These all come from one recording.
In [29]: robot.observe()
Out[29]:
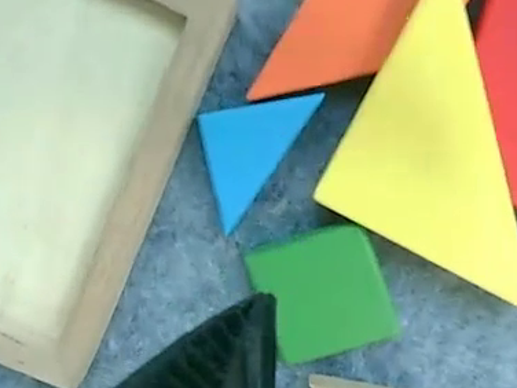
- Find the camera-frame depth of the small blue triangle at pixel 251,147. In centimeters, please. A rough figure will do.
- 17 cm
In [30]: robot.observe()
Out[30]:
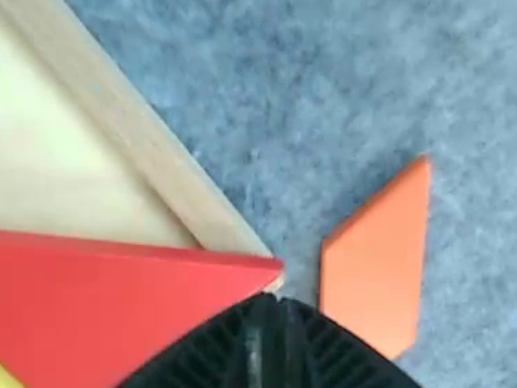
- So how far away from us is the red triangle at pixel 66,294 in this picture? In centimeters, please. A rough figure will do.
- 15 cm
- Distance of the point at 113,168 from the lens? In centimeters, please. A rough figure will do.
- 16 cm
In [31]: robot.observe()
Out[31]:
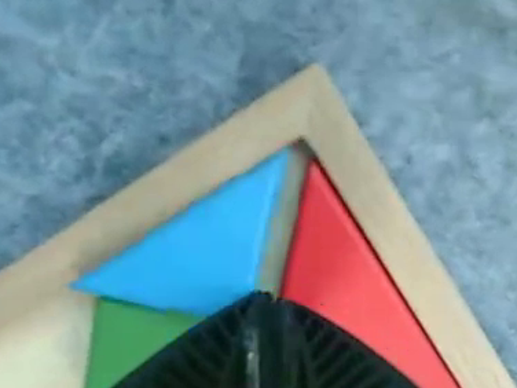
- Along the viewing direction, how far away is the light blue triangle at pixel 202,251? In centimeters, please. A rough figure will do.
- 12 cm
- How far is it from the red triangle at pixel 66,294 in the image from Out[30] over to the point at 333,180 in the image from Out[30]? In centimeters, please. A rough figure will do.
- 7 cm
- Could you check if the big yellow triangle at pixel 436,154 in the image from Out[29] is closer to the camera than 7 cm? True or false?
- False
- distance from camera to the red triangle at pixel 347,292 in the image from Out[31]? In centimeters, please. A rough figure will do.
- 12 cm
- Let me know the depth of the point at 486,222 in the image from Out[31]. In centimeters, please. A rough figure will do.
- 13 cm
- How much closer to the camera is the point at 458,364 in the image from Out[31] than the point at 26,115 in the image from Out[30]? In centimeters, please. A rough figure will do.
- 3 cm
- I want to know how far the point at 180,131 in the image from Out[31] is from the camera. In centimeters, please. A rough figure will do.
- 13 cm
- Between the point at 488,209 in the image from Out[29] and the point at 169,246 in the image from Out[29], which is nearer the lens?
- The point at 488,209 in the image from Out[29]
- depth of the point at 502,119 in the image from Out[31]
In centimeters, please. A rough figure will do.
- 12 cm
